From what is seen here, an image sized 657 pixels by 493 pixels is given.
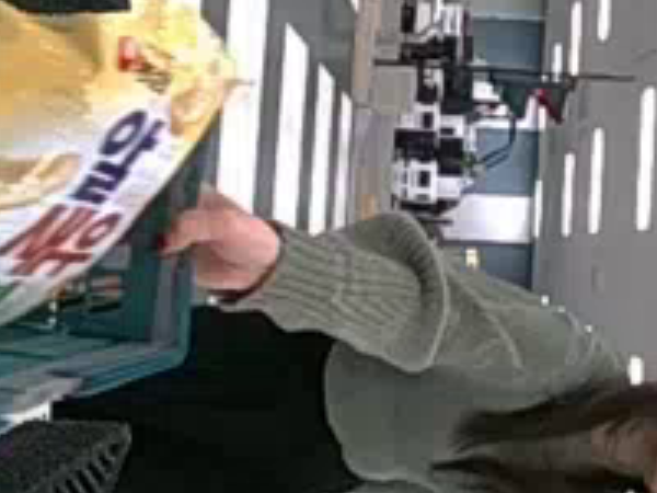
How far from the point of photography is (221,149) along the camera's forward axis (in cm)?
319.4

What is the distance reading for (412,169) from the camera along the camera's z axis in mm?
9198

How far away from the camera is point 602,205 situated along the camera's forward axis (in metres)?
7.89

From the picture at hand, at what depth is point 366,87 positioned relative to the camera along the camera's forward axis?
21.447 feet

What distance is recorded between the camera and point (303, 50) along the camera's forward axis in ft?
14.85

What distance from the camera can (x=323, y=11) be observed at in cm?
501.8

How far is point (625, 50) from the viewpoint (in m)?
7.02

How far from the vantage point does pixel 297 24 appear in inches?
171.77

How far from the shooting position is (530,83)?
627.8 centimetres

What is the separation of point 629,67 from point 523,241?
4.19m

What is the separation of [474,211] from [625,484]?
10.21 meters

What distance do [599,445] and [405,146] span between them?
8589 millimetres

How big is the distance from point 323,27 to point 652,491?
4603mm

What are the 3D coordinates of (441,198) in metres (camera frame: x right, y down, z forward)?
(1.592, -0.670, 9.791)

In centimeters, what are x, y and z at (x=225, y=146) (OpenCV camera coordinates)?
(-45.6, -45.6, 325.4)

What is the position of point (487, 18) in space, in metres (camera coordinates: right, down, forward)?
(2.436, -3.487, 10.528)
